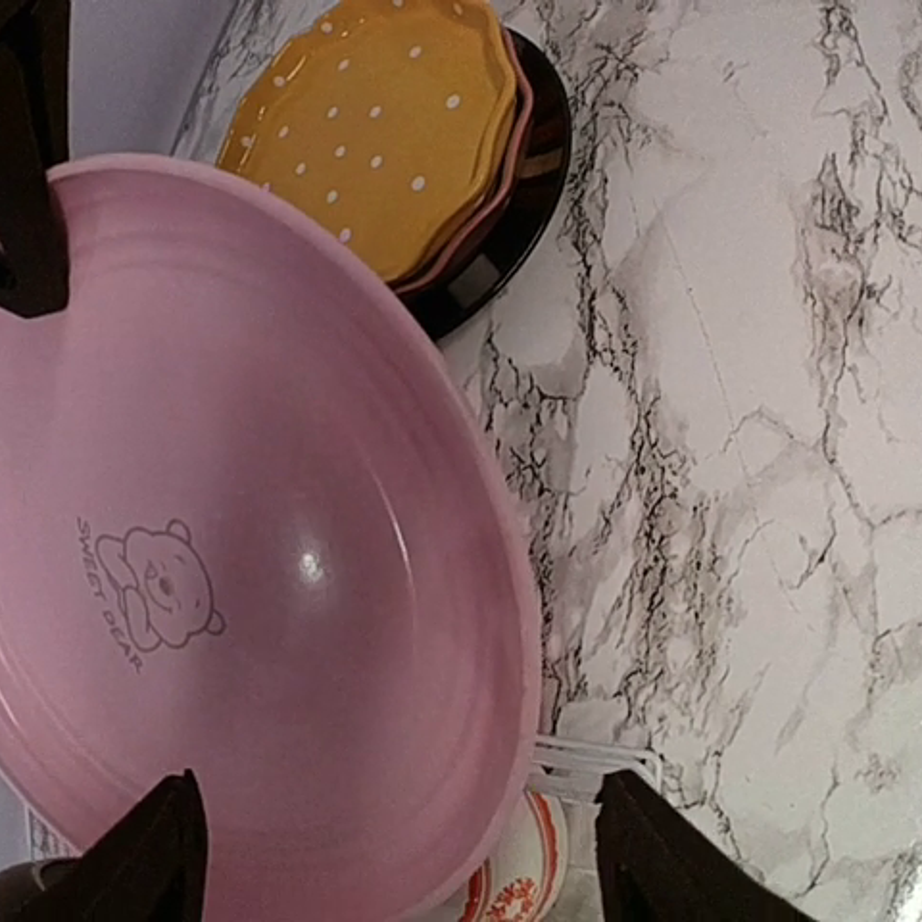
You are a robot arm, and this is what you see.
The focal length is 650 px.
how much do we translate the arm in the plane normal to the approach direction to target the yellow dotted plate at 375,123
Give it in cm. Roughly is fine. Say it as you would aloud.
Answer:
one centimetre to the left; thirteen centimetres up
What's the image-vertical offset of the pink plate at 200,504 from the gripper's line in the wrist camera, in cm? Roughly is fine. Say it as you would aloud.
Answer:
two centimetres up
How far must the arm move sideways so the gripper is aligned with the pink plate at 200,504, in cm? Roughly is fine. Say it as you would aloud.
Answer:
five centimetres to the left
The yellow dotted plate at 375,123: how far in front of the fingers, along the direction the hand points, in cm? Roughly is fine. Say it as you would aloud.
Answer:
twenty-eight centimetres
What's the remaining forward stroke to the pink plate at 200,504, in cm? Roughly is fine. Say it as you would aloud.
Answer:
seven centimetres
